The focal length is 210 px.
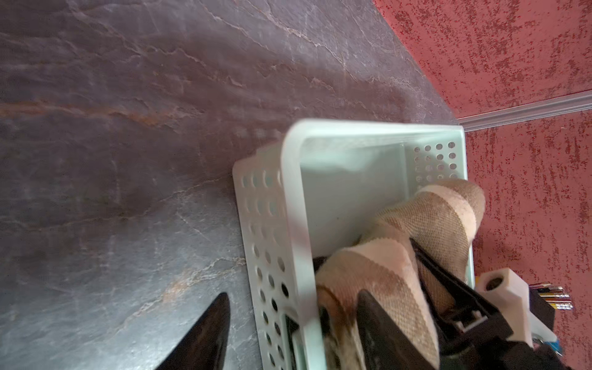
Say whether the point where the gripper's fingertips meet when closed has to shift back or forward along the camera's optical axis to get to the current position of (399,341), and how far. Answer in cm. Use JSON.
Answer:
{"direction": "back", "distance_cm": 3.0}

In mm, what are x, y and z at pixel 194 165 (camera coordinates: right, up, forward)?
(-67, 11, 139)

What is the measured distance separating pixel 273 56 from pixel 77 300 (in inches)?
7.90

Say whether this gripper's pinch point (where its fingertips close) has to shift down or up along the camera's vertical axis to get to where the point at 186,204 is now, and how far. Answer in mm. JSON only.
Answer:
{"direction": "up", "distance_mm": 38}

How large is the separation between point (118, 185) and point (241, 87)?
103mm

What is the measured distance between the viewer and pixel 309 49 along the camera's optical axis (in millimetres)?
216

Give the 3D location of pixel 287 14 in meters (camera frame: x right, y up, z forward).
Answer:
(-0.006, 0.151, 0.198)

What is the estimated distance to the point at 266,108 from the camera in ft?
0.585

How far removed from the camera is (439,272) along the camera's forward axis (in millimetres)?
182

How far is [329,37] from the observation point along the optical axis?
0.783 ft

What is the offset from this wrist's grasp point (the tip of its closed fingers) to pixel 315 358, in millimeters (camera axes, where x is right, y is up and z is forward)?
(11, -32, 9)

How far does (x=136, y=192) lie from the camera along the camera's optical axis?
0.119 metres

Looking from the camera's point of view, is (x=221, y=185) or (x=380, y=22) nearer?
(x=221, y=185)

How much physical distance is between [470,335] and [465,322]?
1.7 cm

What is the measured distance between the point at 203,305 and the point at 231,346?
0.131 ft

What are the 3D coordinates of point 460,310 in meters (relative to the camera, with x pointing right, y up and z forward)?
(0.135, -0.097, 0.167)

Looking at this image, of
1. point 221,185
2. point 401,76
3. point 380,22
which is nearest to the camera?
point 221,185

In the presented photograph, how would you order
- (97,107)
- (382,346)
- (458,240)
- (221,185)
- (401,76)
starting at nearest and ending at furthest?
1. (382,346)
2. (97,107)
3. (221,185)
4. (458,240)
5. (401,76)

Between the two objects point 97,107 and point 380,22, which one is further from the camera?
point 380,22

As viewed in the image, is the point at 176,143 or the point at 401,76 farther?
the point at 401,76

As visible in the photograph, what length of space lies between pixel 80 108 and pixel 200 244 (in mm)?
94

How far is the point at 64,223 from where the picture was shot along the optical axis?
10.0cm

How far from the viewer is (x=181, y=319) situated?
0.132 m

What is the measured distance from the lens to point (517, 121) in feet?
1.895

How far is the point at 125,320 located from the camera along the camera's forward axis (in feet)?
0.373

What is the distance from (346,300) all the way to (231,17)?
0.200 metres

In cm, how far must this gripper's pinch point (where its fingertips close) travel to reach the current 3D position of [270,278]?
4.0
